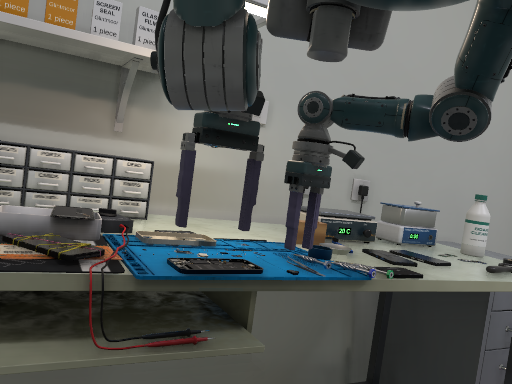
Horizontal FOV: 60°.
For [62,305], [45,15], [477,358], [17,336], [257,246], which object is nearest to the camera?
[17,336]

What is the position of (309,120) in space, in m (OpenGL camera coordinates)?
(0.089, 0.118, -0.735)

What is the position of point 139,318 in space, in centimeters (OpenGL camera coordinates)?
(-20.3, -22.1, -77.4)

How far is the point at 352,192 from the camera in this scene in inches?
67.76

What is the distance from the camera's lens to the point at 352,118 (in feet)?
2.345

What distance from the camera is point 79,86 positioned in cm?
123.8

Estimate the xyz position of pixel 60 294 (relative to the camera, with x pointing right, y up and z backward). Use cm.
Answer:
(-37.1, -19.4, -84.2)

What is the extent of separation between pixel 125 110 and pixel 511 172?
1867mm

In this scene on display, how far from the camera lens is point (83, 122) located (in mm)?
1252

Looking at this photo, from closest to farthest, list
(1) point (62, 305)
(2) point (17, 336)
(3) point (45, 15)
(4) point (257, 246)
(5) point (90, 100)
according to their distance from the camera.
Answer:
(2) point (17, 336) < (1) point (62, 305) < (4) point (257, 246) < (3) point (45, 15) < (5) point (90, 100)

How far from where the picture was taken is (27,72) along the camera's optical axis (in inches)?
46.28

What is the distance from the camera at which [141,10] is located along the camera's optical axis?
1172 millimetres

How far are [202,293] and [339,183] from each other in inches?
34.77

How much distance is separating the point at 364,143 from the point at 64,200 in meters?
1.119

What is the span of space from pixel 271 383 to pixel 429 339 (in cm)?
61.1

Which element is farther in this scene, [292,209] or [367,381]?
[367,381]

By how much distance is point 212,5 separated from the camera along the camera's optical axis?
331 mm

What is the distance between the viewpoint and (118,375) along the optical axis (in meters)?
1.377

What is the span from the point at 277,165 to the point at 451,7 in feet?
3.483

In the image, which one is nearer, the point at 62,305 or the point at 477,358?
the point at 62,305

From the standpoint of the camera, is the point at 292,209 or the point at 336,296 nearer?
the point at 292,209

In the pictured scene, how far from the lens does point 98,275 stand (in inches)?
24.51

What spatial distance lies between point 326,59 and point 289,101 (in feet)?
3.520
